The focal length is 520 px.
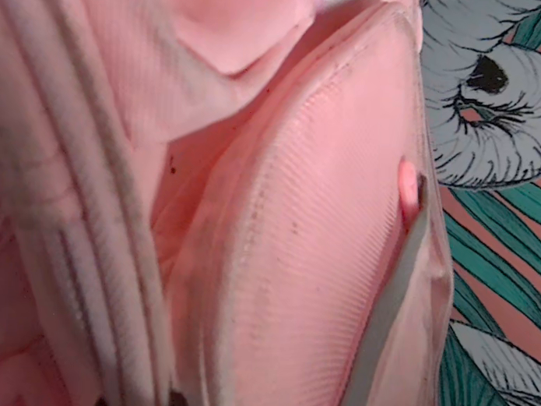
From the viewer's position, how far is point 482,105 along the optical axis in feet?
2.171

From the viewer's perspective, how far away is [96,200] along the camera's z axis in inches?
3.04

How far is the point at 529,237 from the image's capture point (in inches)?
25.32

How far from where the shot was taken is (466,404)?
0.661m

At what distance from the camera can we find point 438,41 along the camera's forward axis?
0.681 m

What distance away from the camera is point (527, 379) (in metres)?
0.641

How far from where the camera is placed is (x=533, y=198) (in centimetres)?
64.2

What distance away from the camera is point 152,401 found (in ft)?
0.294

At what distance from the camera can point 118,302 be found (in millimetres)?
83
